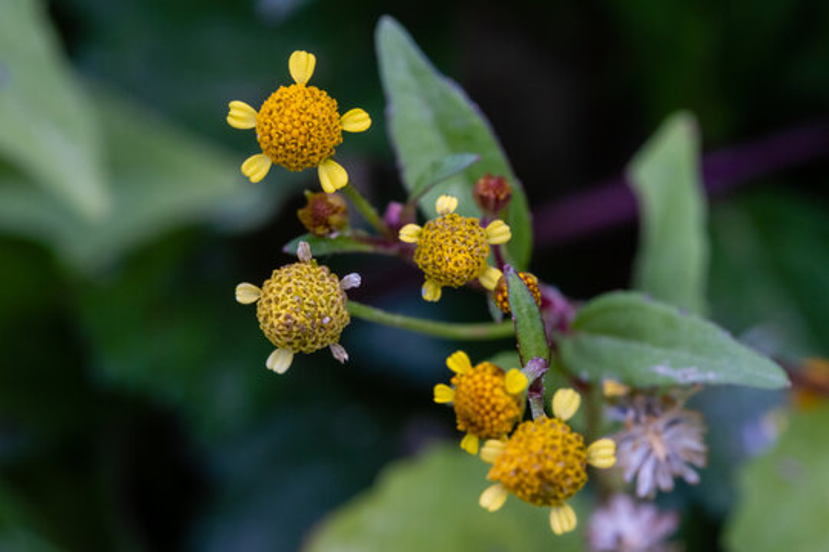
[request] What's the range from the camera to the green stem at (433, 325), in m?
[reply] 0.092
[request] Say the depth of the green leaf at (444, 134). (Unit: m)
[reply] 0.106
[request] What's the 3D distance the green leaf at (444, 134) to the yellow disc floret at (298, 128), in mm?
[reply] 20
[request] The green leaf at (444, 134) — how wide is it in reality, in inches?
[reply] 0.3
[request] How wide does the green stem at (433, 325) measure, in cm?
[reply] 0.1
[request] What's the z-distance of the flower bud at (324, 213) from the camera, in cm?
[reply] 9.1
